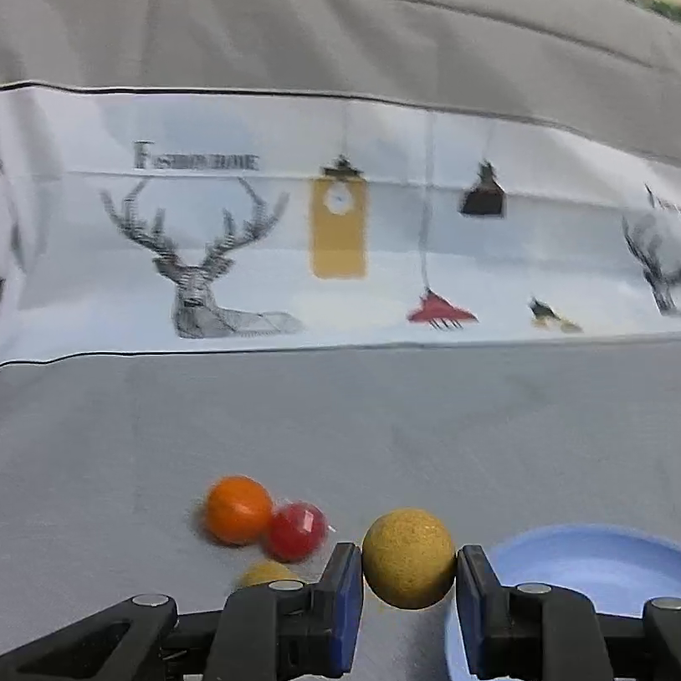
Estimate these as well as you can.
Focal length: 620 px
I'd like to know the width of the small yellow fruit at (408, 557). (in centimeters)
2.1 centimetres.
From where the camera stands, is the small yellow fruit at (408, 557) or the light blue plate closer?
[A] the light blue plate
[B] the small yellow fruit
[B]
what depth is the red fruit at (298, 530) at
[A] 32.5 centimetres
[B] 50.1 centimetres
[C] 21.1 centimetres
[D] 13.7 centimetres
[A]
